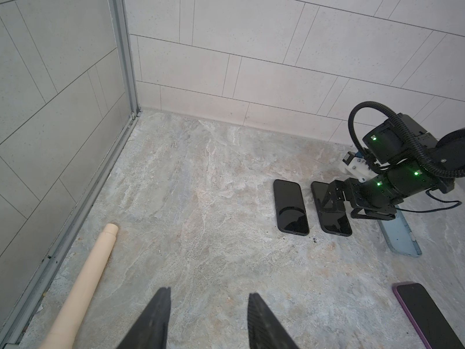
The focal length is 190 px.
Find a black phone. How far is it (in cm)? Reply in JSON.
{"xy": [290, 211], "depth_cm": 48.8}
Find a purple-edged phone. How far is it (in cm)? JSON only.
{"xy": [435, 332], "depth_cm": 36.6}
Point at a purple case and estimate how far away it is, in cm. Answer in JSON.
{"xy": [408, 282], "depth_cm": 42.8}
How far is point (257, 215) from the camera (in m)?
0.476
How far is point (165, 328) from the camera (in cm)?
8.4
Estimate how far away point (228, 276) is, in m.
0.382
